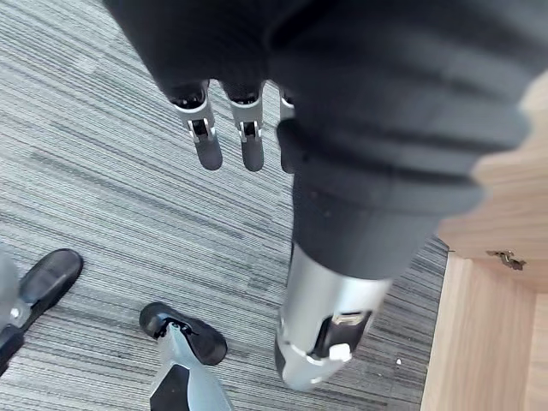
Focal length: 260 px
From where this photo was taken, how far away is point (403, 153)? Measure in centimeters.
Roughly 4.5 centimeters from the viewpoint.
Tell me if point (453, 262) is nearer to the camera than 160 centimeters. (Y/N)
Y
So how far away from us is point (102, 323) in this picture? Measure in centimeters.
Approximately 47.9 centimeters.
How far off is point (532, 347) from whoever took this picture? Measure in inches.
32.0 inches.
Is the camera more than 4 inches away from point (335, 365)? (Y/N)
N
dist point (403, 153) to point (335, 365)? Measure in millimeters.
They're about 58 millimeters apart.
